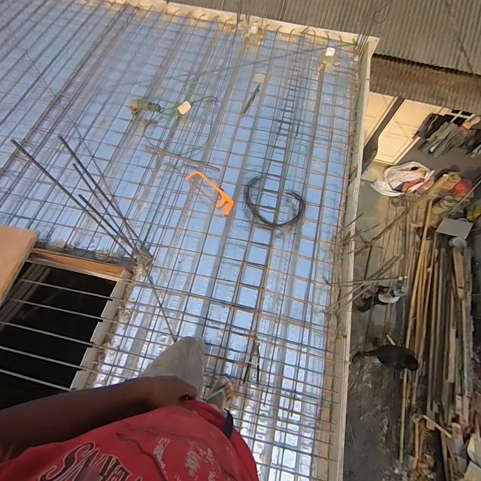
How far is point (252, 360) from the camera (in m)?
1.38
